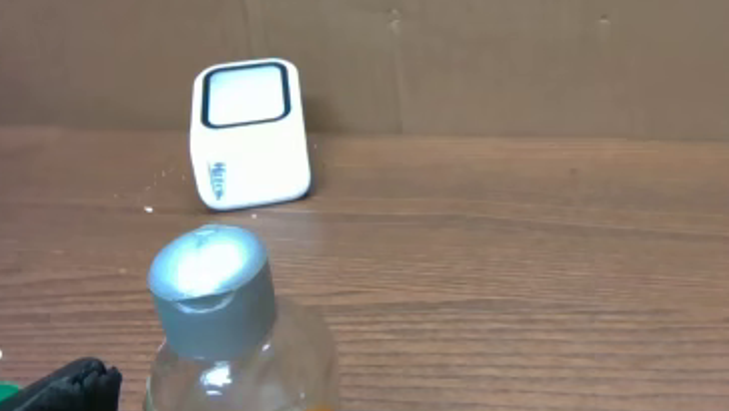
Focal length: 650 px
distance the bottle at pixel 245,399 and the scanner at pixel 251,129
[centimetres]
Around 36.6 centimetres

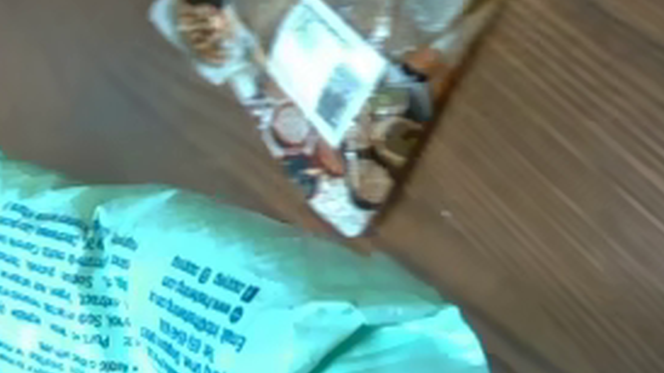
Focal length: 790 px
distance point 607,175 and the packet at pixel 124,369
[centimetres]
Around 19.2 centimetres

